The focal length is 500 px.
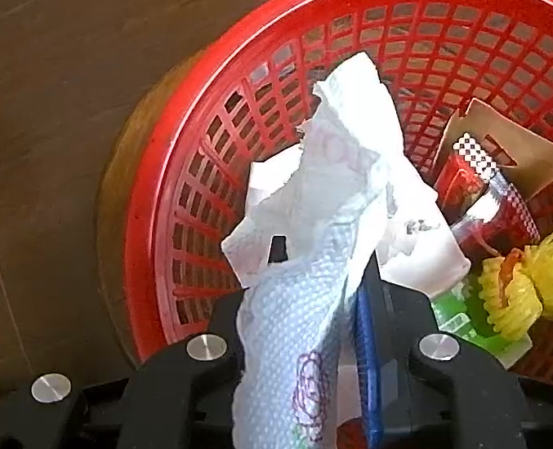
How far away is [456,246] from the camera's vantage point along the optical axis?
19.5 centimetres

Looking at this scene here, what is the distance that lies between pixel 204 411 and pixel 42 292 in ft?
2.362

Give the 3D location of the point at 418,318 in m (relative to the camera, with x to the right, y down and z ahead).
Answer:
(0.023, 0.016, 0.082)

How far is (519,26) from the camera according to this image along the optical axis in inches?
6.88

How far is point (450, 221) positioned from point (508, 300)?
0.143 feet

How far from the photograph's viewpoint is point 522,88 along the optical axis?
0.193m

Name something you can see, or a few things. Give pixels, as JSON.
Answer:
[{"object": "paper towel", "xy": [300, 336]}]

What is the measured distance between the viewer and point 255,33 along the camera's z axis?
15.0 cm

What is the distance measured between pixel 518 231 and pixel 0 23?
923mm

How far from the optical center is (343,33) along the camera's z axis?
0.564ft

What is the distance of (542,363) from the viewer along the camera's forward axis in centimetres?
20.5

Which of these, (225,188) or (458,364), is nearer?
(458,364)

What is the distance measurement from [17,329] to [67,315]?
9.5 cm

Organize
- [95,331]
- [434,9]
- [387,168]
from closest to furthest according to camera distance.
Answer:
[387,168] → [434,9] → [95,331]

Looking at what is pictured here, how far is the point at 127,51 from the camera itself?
2.492ft

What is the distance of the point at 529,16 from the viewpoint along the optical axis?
157 mm

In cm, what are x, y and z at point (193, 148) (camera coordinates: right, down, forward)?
(-2.7, -2.4, 16.1)

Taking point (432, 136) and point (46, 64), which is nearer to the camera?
point (432, 136)
